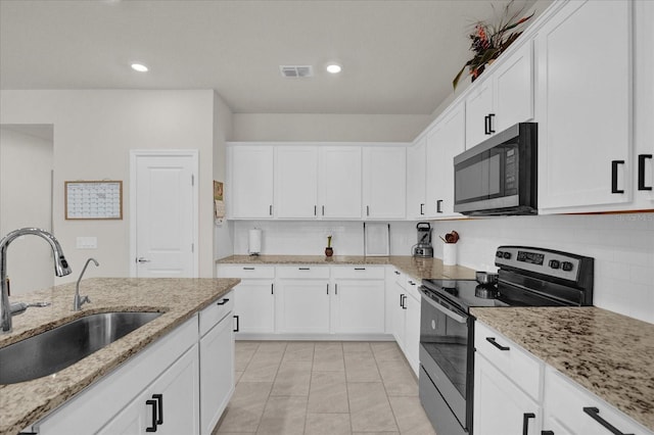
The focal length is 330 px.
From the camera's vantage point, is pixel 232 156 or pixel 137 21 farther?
pixel 232 156

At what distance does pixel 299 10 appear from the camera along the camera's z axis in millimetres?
2258

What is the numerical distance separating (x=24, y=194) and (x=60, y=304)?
3861 millimetres

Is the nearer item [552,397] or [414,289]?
[552,397]

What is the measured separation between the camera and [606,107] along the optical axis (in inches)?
46.3

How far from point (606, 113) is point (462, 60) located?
2.03 m

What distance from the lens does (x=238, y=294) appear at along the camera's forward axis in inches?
147

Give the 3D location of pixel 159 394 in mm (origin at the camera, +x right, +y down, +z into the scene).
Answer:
(-649, 689, 1300)

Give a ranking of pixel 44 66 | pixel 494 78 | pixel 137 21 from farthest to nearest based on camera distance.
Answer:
pixel 44 66, pixel 137 21, pixel 494 78

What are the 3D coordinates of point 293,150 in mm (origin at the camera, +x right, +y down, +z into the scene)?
(-400, -806, 4031)

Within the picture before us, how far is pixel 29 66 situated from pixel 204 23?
6.72 feet

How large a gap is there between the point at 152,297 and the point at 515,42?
2355 mm

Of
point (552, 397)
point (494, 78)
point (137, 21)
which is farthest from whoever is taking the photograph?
point (137, 21)

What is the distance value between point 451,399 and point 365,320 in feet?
6.33

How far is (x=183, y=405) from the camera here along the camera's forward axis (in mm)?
1563

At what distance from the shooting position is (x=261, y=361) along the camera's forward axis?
127 inches

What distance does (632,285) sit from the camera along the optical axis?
146 cm

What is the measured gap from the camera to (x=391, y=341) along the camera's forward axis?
12.5 ft

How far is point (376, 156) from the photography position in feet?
13.3

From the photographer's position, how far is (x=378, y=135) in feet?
14.5

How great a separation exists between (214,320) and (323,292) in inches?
74.2

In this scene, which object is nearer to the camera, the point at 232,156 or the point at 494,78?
the point at 494,78

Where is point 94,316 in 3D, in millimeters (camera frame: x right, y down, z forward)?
(-1119, 475, 1611)
